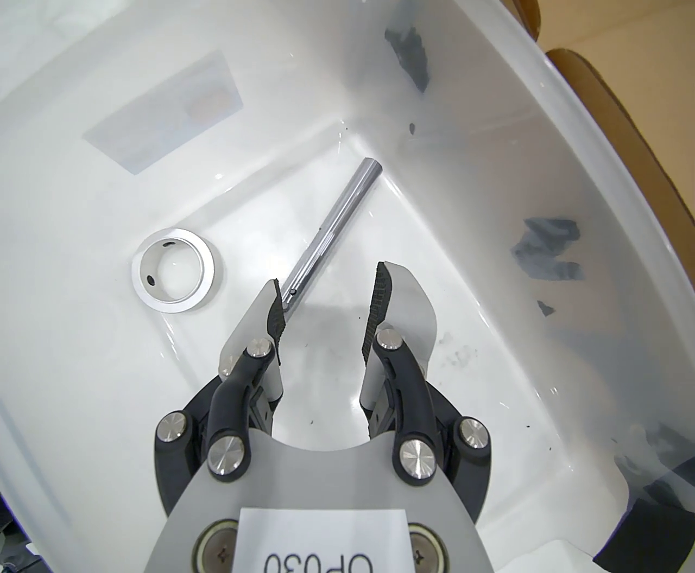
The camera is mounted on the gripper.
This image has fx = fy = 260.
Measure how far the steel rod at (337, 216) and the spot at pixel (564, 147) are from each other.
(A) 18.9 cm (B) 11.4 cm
B
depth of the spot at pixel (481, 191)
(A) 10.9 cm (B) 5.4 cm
A
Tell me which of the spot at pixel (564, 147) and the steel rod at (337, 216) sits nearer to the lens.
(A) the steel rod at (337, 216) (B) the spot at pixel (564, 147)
B
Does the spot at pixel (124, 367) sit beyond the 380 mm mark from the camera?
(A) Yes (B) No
B
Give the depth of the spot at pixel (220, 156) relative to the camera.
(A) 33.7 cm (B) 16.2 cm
B
